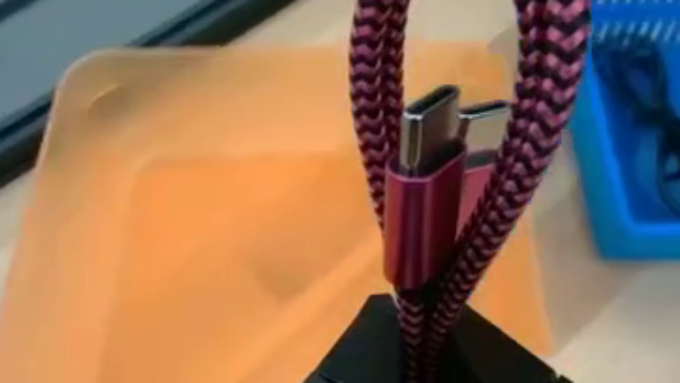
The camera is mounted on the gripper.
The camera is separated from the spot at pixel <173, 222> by 285 mm.
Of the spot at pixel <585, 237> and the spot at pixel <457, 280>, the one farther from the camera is the spot at pixel <585, 237>.
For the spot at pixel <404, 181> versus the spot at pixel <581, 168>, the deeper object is the spot at pixel <581, 168>.
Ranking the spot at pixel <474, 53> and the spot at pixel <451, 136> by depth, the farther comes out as the spot at pixel <474, 53>.
